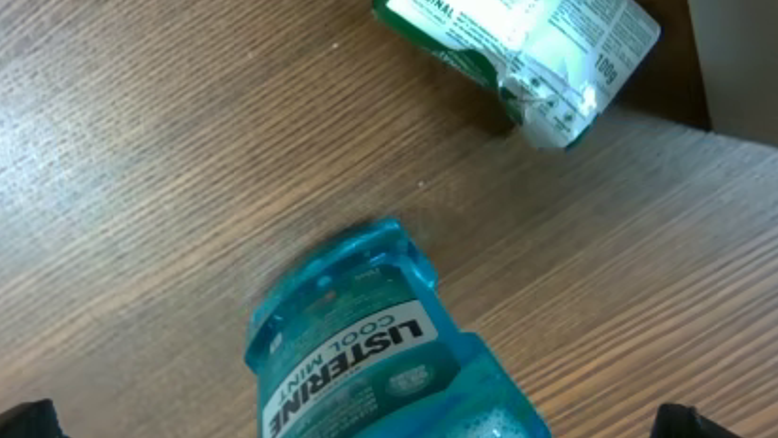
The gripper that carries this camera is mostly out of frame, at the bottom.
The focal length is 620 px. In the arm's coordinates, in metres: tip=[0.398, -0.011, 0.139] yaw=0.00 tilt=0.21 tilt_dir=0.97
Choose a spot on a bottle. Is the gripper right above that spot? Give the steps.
Bottle: pixel (365, 404)
Spot straight below the gripper: (307, 192)
Error right in the picture ≈ 0.008 m
Error up in the picture ≈ -0.021 m
Picture right, in the arm's axes = (cos(yaw), sin(yaw)) = (cos(0.00), sin(0.00)) = (1.000, 0.000)
Picture up, in the arm's axes = (-sin(yaw), cos(yaw)) = (0.000, 1.000)
Move = error right × picture right + error up × picture up = 0.008 × (1.000, 0.000) + (-0.021) × (0.000, 1.000) = (0.008, -0.021) m
Target = tip + move = (0.398, -0.011) + (0.008, -0.021) = (0.406, -0.032) m
Distance to move = √(0.008² + (-0.021)²) = 0.022 m
Lined up (within 0.02 m)? 0.022 ≥ 0.02, so no
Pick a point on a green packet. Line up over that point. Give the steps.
Green packet: pixel (524, 8)
Spot straight below the gripper: (307, 192)
Error right in the picture ≈ 0.069 m
Error up in the picture ≈ 0.069 m
Picture right, in the arm's axes = (cos(yaw), sin(yaw)) = (cos(0.00), sin(0.00)) = (1.000, 0.000)
Picture up, in the arm's axes = (-sin(yaw), cos(yaw)) = (0.000, 1.000)
Move = error right × picture right + error up × picture up = 0.069 × (1.000, 0.000) + 0.069 × (0.000, 1.000) = (0.069, 0.069) m
Target = tip + move = (0.398, -0.011) + (0.069, 0.069) = (0.467, 0.058) m
Distance to move = √(0.069² + 0.069²) = 0.098 m
Already lined up (within 0.02 m)? 0.098 ≥ 0.02, so no
